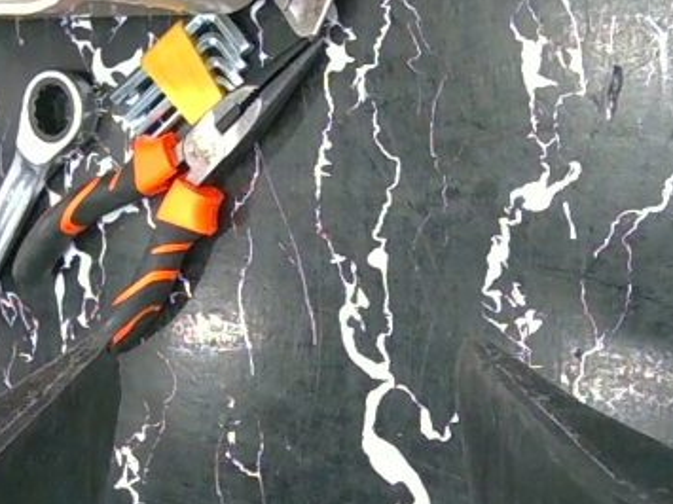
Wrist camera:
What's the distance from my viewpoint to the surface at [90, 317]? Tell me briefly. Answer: 13.3 in.
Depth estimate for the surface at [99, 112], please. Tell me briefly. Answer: Close to 12.7 in.
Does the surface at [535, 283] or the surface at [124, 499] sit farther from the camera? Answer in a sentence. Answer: The surface at [124, 499], it's more distant.
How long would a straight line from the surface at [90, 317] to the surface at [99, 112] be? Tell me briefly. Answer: Around 3.3 in.
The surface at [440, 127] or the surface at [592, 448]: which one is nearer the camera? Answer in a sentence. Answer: The surface at [592, 448] is nearer the lens.
